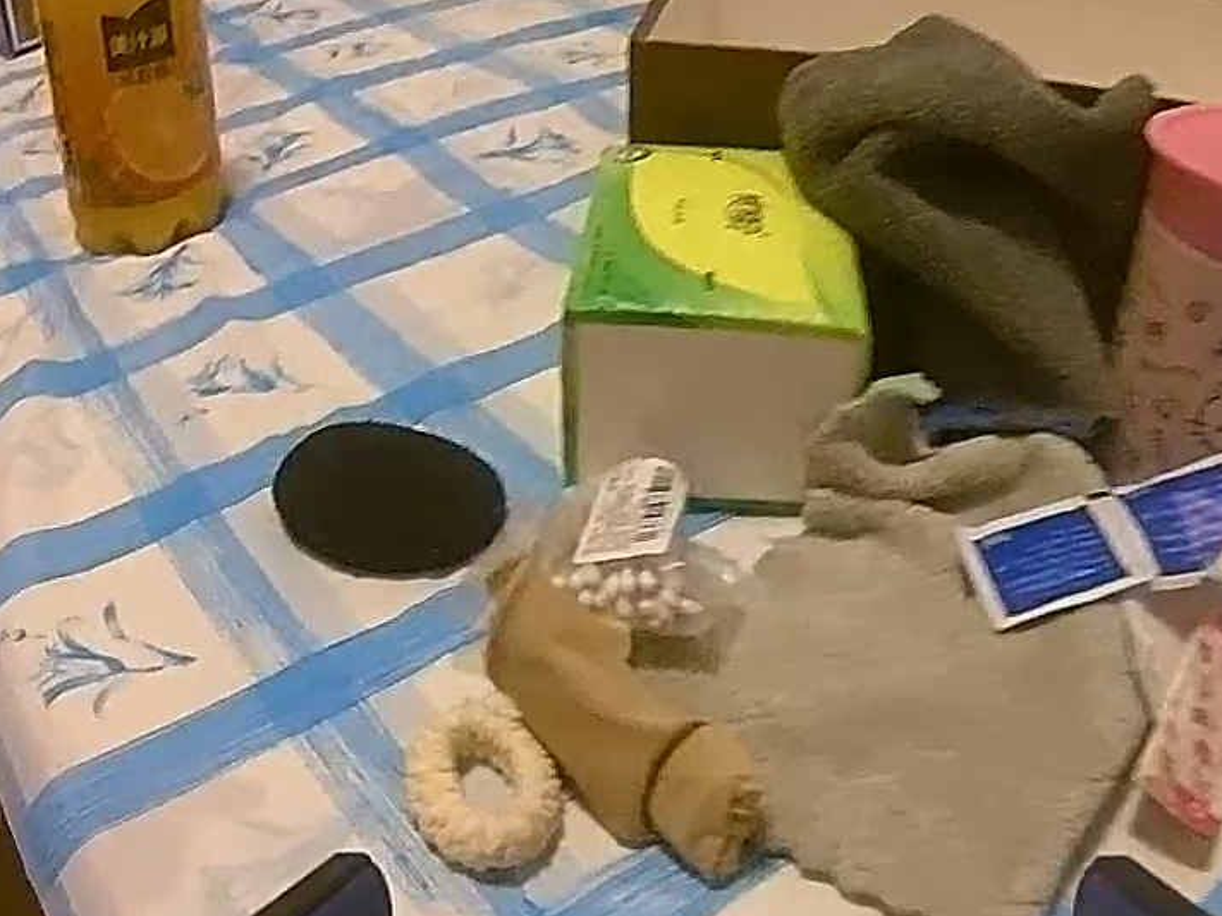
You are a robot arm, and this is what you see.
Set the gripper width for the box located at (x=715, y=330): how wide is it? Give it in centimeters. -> approx. 9.6 centimeters
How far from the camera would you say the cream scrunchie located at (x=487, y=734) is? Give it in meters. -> approx. 0.351 meters
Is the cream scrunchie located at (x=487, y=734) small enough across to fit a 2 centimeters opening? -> no
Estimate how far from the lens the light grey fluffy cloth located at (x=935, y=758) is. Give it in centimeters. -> approx. 35.0 centimeters
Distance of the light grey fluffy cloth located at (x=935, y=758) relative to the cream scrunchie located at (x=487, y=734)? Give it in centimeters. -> approx. 12.4 centimeters
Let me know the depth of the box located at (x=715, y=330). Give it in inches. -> approx. 15.8 inches
